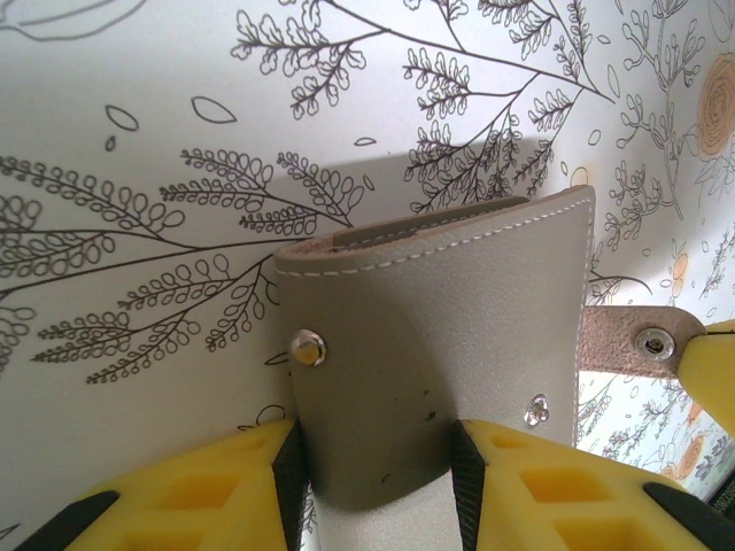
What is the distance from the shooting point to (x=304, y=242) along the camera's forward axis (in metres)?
0.08

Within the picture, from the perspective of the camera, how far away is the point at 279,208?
0.265ft

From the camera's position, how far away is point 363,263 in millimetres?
71

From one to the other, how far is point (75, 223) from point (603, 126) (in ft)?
0.45

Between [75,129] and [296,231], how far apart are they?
0.122 ft

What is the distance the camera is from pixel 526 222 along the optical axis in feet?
0.29

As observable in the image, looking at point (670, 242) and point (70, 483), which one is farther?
point (670, 242)

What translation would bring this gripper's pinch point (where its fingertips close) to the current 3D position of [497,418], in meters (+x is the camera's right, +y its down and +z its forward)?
(0.026, -0.003, 0.006)

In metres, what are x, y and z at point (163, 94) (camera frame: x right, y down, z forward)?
(-0.031, -0.027, 0.066)

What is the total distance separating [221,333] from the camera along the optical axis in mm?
80

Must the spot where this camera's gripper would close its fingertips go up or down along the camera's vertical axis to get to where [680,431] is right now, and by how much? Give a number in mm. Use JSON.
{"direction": "down", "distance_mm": 50}

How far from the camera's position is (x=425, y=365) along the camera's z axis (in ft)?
0.27

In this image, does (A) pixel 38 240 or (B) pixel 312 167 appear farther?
(B) pixel 312 167

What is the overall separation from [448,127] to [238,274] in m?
0.06

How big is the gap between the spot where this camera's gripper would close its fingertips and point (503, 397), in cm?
2.9

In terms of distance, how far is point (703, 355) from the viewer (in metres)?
0.12

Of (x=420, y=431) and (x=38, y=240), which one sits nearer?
(x=38, y=240)

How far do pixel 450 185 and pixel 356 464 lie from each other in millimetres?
63

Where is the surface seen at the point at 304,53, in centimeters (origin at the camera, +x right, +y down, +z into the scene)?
(-1.2, -3.9, 7.7)

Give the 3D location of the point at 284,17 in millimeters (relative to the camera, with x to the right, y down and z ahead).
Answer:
(-14, -43, 74)

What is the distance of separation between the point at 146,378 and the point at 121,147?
37 millimetres

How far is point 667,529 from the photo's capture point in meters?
0.05

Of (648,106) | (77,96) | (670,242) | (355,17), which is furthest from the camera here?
(670,242)

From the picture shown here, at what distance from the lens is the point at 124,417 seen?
0.241 ft

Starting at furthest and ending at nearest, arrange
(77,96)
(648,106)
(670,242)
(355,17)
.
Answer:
(670,242) → (648,106) → (355,17) → (77,96)

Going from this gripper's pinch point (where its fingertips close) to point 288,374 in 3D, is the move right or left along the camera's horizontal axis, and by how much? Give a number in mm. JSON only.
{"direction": "left", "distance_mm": 18}

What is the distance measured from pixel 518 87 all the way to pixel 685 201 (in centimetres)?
11.5
